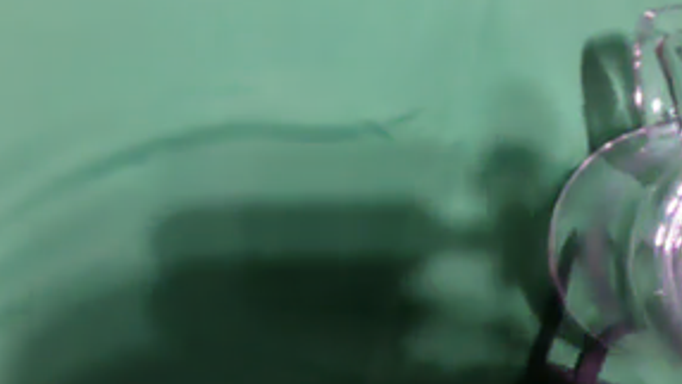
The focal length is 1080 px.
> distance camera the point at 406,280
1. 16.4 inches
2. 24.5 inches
1
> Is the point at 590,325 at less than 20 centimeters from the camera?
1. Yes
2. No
2
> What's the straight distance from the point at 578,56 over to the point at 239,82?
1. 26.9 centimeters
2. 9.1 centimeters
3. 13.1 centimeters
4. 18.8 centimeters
3
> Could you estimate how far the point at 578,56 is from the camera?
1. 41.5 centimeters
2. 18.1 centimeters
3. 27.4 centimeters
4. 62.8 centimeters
1
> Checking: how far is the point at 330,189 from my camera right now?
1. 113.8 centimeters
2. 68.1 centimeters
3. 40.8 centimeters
3
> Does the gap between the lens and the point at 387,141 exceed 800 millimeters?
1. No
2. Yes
1
